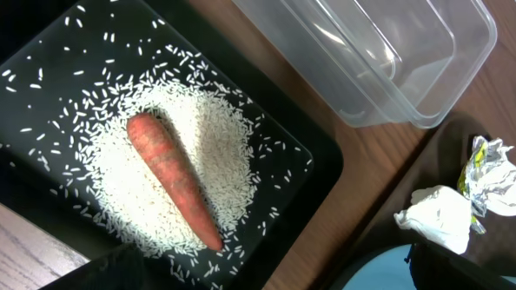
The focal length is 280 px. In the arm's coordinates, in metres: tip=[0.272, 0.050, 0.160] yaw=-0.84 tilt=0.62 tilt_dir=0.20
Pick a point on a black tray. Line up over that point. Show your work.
Black tray: pixel (24, 182)
Going straight down, the gripper lands at: (209, 206)
Offset right in the picture ≈ -0.136 m
Offset up in the picture ≈ 0.019 m
Picture right, in the arm's axes = (cos(yaw), sin(yaw)) = (cos(-0.84), sin(-0.84)) = (0.667, -0.745)
Picture up, in the arm's axes = (-sin(yaw), cos(yaw)) = (0.745, 0.667)
Move = offset right · picture right + offset up · picture up = -0.136 · (0.667, -0.745) + 0.019 · (0.745, 0.667) = (-0.077, 0.114) m
Target = tip + move = (0.272, 0.050) + (-0.077, 0.114) = (0.195, 0.164) m
Distance to move = √((-0.077)² + 0.114²) = 0.138 m
Lined up before the move (within 0.02 m)? 0.138 ≥ 0.02, so no
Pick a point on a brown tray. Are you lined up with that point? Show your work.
Brown tray: pixel (509, 251)
Going straight down, the gripper lands at: (209, 206)
Offset right in the picture ≈ 0.398 m
Offset up in the picture ≈ -0.070 m
Picture right, in the arm's axes = (cos(yaw), sin(yaw)) = (cos(-0.84), sin(-0.84)) = (0.667, -0.745)
Picture up, in the arm's axes = (-sin(yaw), cos(yaw)) = (0.745, 0.667)
Move = offset right · picture right + offset up · picture up = 0.398 · (0.667, -0.745) + (-0.070) · (0.745, 0.667) = (0.213, -0.343) m
Target = tip + move = (0.272, 0.050) + (0.213, -0.343) = (0.485, -0.293) m
Distance to move = √(0.213² + (-0.343)²) = 0.404 m
Lined up (within 0.02 m)? 0.404 ≥ 0.02, so no
